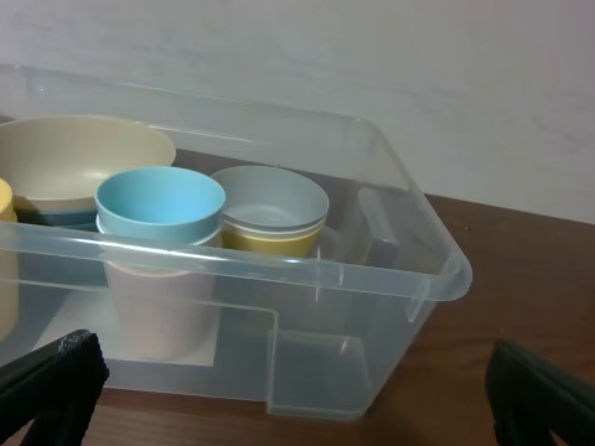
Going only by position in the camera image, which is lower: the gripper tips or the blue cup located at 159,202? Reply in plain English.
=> In the camera image, the gripper tips appear lower than the blue cup located at 159,202.
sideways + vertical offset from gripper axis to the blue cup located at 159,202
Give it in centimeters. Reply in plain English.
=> Move the gripper 8.7 cm left and 2.8 cm down.
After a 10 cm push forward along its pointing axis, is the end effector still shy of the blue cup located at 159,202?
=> yes
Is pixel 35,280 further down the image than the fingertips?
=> No.
